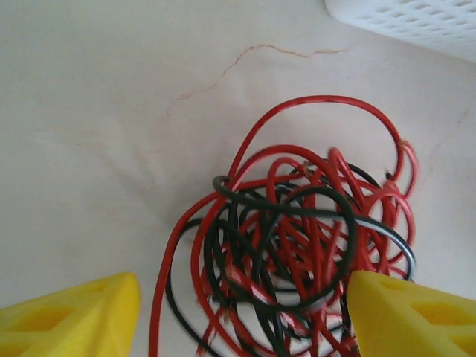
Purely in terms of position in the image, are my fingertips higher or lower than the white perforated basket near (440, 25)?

In the image, the fingertips appear lower than the white perforated basket near (440, 25).

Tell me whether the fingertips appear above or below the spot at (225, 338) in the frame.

The fingertips appear above the spot at (225, 338) in the frame.

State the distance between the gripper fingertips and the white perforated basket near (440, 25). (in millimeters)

Distance is 178 mm.

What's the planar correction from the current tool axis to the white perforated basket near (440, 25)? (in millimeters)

You'd move 111 mm right and 79 mm up.

